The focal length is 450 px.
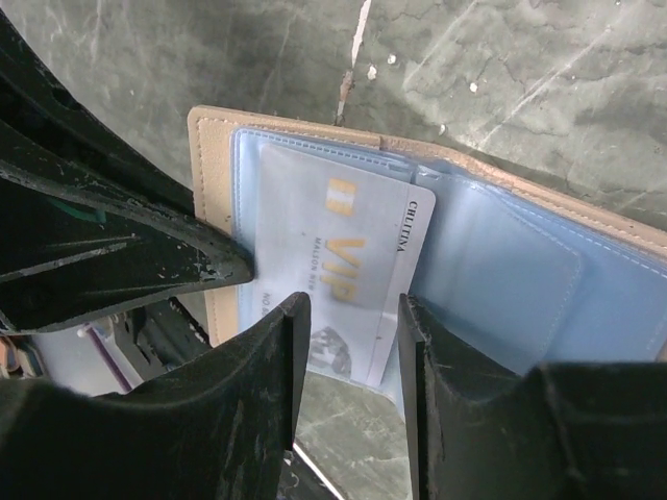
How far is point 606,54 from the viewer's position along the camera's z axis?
0.095m

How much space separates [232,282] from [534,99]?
4.43 inches

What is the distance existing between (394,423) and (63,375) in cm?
62.6

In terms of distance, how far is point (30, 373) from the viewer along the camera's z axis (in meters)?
0.763

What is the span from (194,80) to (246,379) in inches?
6.81

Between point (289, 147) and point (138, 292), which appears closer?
point (289, 147)

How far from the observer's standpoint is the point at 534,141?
113mm

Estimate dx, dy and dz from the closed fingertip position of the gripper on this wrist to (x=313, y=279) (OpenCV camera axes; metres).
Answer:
(-0.014, -0.008, 0.010)

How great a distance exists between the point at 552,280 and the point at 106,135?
14.8 centimetres

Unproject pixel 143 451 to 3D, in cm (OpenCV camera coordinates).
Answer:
(-2.0, 2.2, 5.0)

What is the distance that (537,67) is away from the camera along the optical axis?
106 millimetres

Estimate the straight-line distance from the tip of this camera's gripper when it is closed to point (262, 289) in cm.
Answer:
4.1

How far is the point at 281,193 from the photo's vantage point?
14.6 cm

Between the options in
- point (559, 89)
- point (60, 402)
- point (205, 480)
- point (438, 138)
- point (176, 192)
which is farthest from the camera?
point (176, 192)

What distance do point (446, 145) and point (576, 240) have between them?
1.81 inches

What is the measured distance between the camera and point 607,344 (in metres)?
0.111

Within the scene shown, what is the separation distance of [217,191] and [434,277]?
76 mm

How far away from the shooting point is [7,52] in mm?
147

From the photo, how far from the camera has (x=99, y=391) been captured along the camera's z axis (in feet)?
1.757

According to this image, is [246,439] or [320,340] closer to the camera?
[246,439]

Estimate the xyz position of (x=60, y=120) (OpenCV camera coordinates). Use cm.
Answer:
(-8.6, -4.1, 14.9)

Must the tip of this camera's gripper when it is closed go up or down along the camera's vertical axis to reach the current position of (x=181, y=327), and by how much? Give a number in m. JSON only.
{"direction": "down", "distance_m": 0.034}

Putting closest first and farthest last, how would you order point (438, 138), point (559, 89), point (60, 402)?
point (60, 402), point (559, 89), point (438, 138)

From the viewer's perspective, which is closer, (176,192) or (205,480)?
(205,480)

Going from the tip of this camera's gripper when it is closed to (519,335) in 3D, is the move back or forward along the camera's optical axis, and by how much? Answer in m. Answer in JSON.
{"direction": "back", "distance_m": 0.025}

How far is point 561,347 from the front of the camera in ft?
0.389

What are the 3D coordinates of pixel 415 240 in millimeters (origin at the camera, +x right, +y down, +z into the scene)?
(24, -3, 133)
